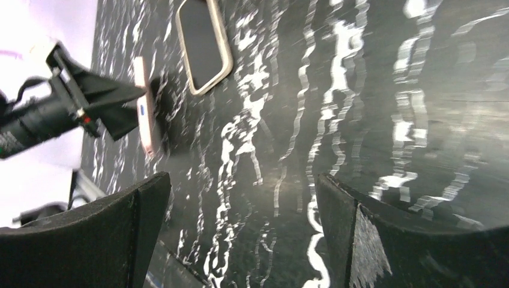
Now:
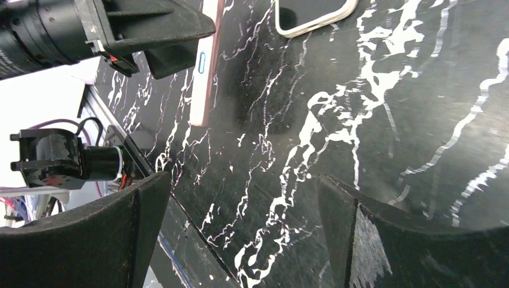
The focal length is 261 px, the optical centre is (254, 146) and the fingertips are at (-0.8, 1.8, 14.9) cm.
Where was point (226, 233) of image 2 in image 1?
[195, 249]
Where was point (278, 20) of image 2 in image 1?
[193, 85]
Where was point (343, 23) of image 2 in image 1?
[229, 76]
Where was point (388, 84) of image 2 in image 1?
[260, 107]
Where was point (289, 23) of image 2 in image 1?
[196, 85]
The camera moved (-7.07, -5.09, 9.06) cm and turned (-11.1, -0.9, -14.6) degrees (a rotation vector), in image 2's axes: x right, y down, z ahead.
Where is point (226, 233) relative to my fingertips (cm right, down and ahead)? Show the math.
Match in image 1: (195, 249)
Lens distortion: small
Corrected for the turn = (195, 249) rotated by (11.1, 0.9, 14.6) degrees = (185, 178)
Parallax in y = 178 - 233 = -55 px
Pixels from centre = 178 - 146 = 32 px
Depth = (focal length * move down - pixels from centre * move ahead) / parallax = (261 * (-5.09) - 32 * 9.06) / (-55) = (-1328.49 - 289.92) / (-55) = -1618.41 / (-55) = 29.4 cm
Right of the camera = (x - centre x) * depth / focal length = (226 - 254) * 29.4 / 261 = -3.2 cm
Down from the camera = (y - centre y) * depth / focal length = (233 - 146) * 29.4 / 261 = 9.8 cm
Offset = (right, down, depth) - fingertips = (-3.2, 9.8, 29.4) - (-0.8, 1.8, 14.9) = (-2.4, 8.0, 14.5) cm
Is that point where the fingertips would close? no
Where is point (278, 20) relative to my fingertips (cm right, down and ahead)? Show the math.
Match in image 1: (193, 85)
Lens distortion: small
Corrected for the turn = (193, 85) rotated by (11.1, 0.9, 14.6) degrees = (218, 15)
Parallax in x = 218 - 278 = -60 px
Pixels from centre = 218 - 254 = -36 px
Depth = (focal length * move right - pixels from centre * move ahead) / parallax = (261 * (-7.07) - (-36) * 9.06) / (-60) = (-1845.27 - (-326.16)) / (-60) = -1519.11 / (-60) = 25.3 cm
Right of the camera = (x - centre x) * depth / focal length = (278 - 254) * 25.3 / 261 = 2.3 cm
Down from the camera = (y - centre y) * depth / focal length = (20 - 146) * 25.3 / 261 = -12.2 cm
Offset = (right, down, depth) - fingertips = (2.3, -12.2, 25.3) - (-0.8, 1.8, 14.9) = (3.1, -14.0, 10.4) cm
Is that point where the fingertips would close? no
